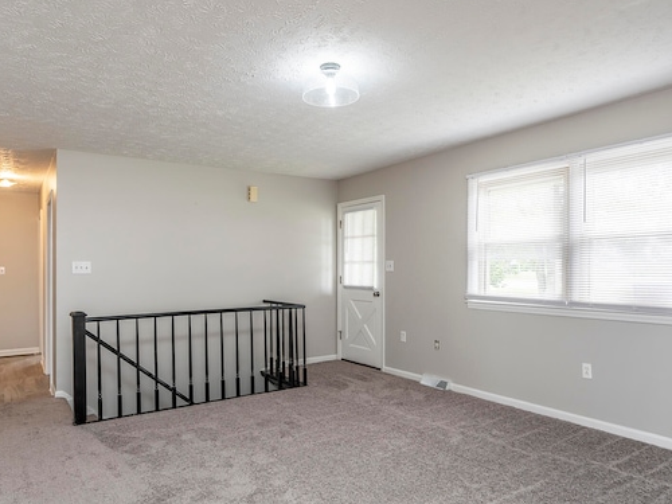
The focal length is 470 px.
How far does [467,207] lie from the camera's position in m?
4.68

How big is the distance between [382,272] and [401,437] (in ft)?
8.47

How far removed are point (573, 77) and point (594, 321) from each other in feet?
5.96

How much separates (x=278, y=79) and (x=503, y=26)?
1.33 meters

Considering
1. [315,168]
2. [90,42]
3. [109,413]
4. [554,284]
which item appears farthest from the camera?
[315,168]

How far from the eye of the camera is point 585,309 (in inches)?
146

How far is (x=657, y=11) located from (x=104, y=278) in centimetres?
487

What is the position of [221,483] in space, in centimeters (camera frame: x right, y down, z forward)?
(-67, 134, 270)

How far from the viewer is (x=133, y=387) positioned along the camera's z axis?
4.99m

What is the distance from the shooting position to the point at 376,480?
275cm

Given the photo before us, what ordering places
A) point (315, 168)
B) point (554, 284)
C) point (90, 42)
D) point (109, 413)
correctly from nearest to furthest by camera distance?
point (90, 42) < point (554, 284) < point (109, 413) < point (315, 168)

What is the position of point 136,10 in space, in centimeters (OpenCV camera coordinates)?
(-91, -110, 216)

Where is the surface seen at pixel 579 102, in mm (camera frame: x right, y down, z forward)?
(1786, -1092, 3516)

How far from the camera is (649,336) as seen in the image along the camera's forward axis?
334 centimetres

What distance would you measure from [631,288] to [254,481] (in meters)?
2.92

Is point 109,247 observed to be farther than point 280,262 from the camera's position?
No

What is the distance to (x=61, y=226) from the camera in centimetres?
460

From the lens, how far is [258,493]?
8.45 ft

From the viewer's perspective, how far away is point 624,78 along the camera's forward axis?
3.07 metres

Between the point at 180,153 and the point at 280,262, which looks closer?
the point at 180,153

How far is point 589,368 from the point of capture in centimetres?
367

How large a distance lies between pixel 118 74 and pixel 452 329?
3685mm

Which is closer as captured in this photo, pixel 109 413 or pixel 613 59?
pixel 613 59
